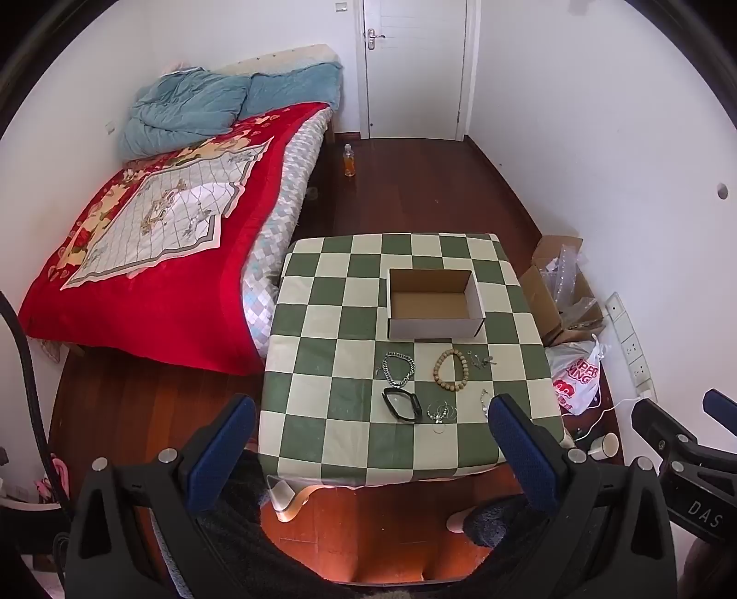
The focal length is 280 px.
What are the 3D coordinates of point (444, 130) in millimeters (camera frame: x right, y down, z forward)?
(650, -1595, 2040)

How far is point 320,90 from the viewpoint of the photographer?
1.490 m

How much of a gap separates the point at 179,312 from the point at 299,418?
419 mm

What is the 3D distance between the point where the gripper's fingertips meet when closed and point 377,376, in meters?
0.374

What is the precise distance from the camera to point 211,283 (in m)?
0.573

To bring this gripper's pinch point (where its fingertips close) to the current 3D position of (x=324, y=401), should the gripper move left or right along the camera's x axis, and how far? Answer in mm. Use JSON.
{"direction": "left", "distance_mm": 79}

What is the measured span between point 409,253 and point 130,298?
0.775m

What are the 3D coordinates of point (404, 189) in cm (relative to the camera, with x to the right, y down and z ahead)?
(20.9, -75.2, 160.7)

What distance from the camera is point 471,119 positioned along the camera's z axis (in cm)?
188.4

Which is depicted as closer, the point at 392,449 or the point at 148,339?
the point at 392,449

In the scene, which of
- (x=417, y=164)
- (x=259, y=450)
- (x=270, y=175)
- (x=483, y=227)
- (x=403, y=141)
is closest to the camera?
(x=259, y=450)

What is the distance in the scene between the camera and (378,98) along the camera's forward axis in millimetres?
1807

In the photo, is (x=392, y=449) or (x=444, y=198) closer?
(x=392, y=449)

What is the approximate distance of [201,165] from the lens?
104.5 cm

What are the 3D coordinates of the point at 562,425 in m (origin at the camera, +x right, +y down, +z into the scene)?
(0.366, 0.214, 0.416)

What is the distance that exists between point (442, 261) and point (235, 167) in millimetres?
864

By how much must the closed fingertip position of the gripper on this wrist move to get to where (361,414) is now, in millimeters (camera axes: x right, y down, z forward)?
(-14, 137, 326)

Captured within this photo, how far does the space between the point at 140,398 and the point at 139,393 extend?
2.6 centimetres

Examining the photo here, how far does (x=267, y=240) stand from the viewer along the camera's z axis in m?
0.700

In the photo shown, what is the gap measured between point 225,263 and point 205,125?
4.735 ft

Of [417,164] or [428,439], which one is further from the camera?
[417,164]

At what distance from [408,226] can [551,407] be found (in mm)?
1149

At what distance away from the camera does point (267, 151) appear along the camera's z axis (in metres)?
0.968

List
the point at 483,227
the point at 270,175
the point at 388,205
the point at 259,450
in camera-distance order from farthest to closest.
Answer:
the point at 388,205
the point at 483,227
the point at 270,175
the point at 259,450

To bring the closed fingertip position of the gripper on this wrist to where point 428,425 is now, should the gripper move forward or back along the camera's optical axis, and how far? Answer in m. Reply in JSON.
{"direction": "forward", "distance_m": 0.310}

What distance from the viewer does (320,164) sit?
185.4 cm

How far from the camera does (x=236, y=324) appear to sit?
60.6 cm
